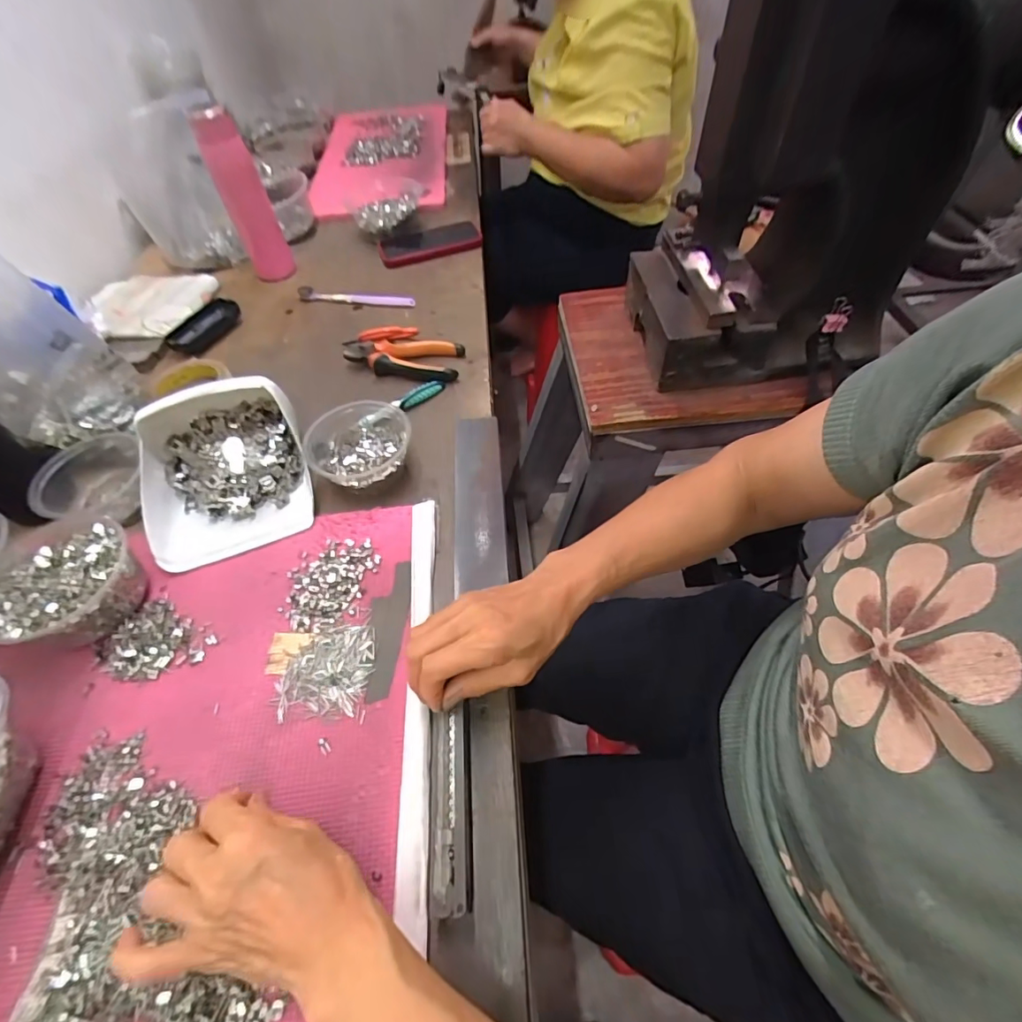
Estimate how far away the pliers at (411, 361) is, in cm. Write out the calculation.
Edge pixels: (343, 353), (465, 357)
Real span parallel to the image plane: about 15.8 cm
Apparent span = sqrt((465 - 343)^2 + (357 - 353)^2) = 122 px
Focal length: about 490 px
Distance = focal length * real span / apparent span = 490 * 15.8 / 122 = 63.5 cm
